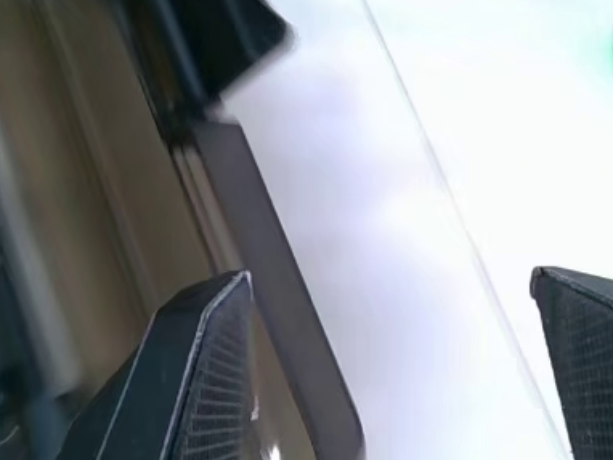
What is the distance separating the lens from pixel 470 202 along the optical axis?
32.9 centimetres

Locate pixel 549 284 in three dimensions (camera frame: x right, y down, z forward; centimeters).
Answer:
(3.7, 0.8, 9.5)

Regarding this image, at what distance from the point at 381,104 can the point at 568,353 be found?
0.822 feet

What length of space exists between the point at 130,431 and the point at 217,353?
0.018 metres

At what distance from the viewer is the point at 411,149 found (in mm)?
323

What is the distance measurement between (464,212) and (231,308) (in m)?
0.252

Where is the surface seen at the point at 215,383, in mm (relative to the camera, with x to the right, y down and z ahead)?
(-11, 19, 76)

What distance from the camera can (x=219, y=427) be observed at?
0.076 metres

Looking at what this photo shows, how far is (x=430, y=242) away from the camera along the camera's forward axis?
0.299 meters

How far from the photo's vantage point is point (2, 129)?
20.8 centimetres

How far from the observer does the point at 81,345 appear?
19.1 cm

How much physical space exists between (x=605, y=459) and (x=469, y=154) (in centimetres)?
28.5

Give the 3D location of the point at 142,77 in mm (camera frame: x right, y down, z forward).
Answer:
(-42, -39, 162)

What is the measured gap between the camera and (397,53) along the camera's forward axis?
354 millimetres

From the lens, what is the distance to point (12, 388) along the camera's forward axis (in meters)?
0.177

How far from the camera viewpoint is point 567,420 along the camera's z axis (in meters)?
0.090

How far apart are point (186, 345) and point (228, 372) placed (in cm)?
1.2
